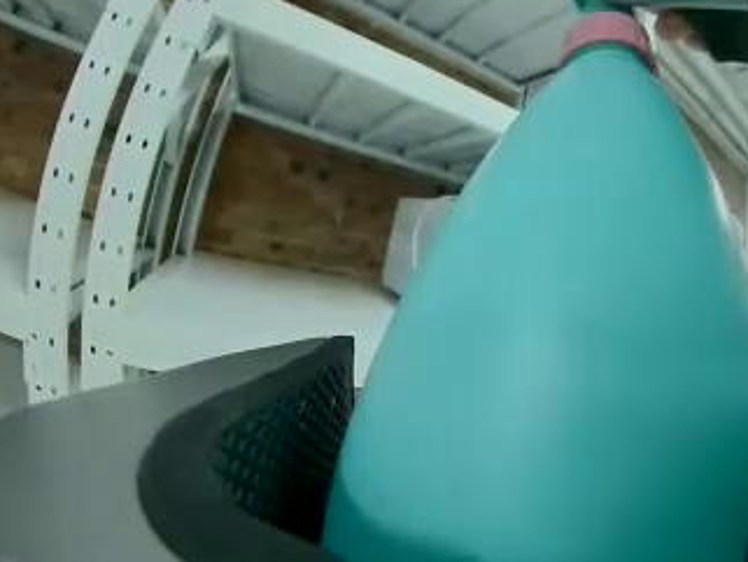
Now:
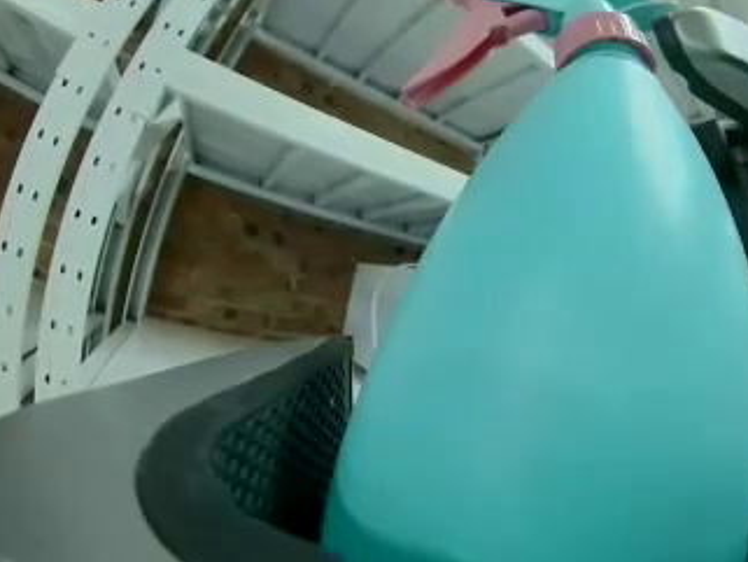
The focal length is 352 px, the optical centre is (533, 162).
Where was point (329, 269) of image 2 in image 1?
[373, 206]
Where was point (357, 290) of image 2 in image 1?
[399, 224]
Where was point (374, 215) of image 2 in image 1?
[417, 153]
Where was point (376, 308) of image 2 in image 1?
[417, 241]
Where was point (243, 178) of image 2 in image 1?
[288, 116]
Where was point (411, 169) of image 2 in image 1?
[458, 101]
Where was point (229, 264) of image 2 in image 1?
[277, 200]
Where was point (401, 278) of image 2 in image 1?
[443, 209]
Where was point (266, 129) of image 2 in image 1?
[315, 55]
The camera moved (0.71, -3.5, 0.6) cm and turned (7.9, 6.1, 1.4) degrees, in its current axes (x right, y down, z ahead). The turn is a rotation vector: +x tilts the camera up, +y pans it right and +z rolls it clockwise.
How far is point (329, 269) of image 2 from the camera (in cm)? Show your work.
Match in image 1: (373, 206)
Lens distortion: too large to triangulate
Depth by eye ≈ 99.3 cm
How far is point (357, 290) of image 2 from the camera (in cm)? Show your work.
Match in image 1: (399, 224)
Lens distortion: too large to triangulate
Depth by eye ≈ 83.0 cm
